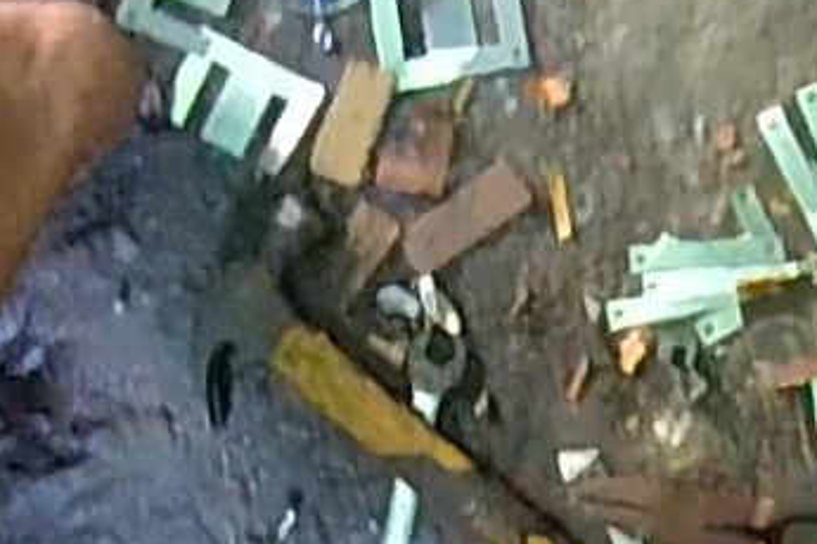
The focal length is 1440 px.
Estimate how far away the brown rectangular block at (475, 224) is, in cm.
62.5
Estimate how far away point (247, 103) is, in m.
0.642
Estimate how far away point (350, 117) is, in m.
0.632
